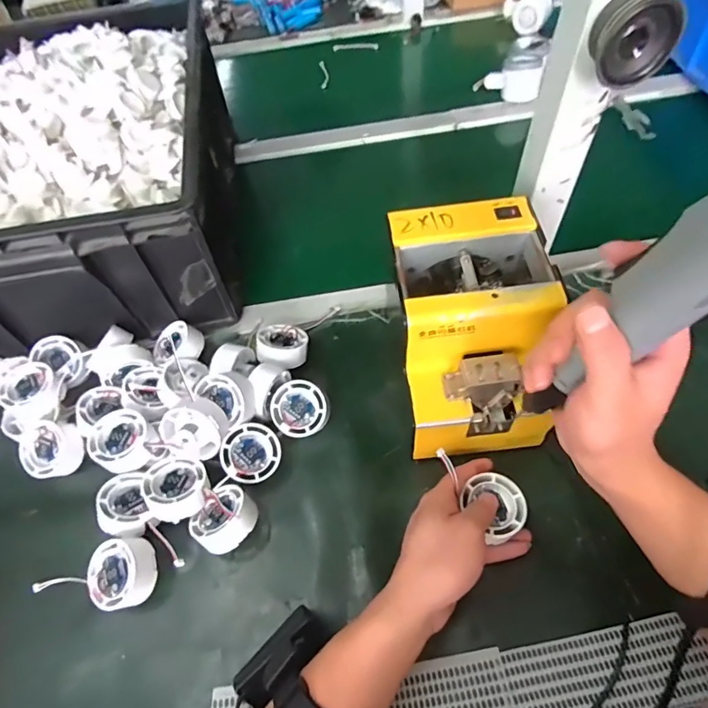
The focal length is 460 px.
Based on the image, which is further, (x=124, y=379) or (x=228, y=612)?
(x=124, y=379)

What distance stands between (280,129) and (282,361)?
793 mm

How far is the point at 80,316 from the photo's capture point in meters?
0.52

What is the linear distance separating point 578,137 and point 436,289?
0.560 feet

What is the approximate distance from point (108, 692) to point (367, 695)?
0.720 feet

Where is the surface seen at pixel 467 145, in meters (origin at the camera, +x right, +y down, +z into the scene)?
(0.233, -0.423, 0.984)

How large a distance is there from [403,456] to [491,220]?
225 mm

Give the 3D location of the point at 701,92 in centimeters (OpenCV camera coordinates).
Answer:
(53.5, -39.9, 74.2)

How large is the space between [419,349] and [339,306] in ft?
0.60

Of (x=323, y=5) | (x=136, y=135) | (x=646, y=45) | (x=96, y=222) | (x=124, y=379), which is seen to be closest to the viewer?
(x=646, y=45)

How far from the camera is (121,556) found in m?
0.37

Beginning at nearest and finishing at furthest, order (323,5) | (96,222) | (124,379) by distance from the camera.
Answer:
(96,222)
(124,379)
(323,5)

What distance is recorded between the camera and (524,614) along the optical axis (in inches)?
13.96

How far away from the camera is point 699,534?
267 mm

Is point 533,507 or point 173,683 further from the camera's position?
point 533,507

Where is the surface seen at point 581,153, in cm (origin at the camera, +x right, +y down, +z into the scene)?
(20.1, -17.5, 42.2)

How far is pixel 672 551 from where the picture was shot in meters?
0.28

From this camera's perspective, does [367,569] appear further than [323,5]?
No

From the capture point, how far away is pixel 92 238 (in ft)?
1.41

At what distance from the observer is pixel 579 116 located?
1.284 ft

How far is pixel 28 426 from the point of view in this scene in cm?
47.0

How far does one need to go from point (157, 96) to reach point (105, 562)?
48.8cm

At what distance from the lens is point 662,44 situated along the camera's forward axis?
1.072ft
